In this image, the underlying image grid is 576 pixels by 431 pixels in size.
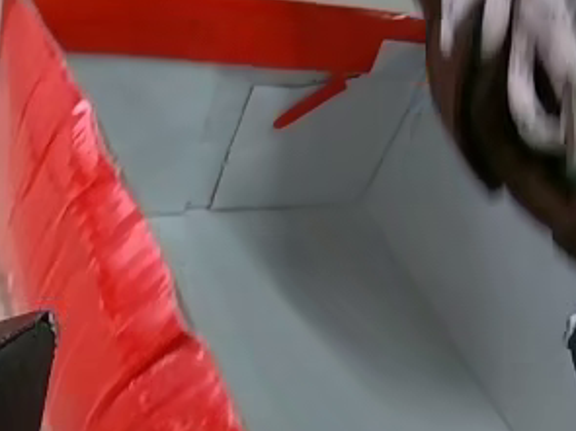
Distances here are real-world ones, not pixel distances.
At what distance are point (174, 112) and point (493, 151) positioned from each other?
4.30 inches

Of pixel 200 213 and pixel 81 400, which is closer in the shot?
pixel 81 400

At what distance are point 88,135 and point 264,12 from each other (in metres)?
0.093

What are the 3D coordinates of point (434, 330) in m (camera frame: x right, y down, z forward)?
(0.051, 0.041, 0.270)

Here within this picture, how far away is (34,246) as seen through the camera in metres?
0.168

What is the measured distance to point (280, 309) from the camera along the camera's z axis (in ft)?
0.823

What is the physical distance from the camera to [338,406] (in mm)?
231

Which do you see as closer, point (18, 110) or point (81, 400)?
point (81, 400)

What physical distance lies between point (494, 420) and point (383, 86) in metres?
0.117

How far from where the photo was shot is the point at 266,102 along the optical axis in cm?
25.2

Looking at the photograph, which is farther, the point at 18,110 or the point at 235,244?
the point at 235,244

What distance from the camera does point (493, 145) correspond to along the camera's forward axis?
164 mm

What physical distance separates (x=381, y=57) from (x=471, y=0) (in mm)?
99

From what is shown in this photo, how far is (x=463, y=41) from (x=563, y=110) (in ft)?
0.080

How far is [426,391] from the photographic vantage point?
0.810ft

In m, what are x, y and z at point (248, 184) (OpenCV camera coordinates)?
(-0.014, -0.011, 0.274)

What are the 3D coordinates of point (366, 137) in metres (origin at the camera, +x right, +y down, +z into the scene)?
(0.027, -0.027, 0.282)

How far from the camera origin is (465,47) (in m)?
0.161

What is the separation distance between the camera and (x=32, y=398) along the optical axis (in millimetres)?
92

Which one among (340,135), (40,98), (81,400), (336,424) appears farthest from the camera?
(340,135)

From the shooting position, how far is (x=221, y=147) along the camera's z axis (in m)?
0.256

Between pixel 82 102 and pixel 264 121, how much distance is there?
104mm

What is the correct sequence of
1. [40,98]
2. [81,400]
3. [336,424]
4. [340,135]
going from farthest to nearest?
[340,135]
[336,424]
[40,98]
[81,400]
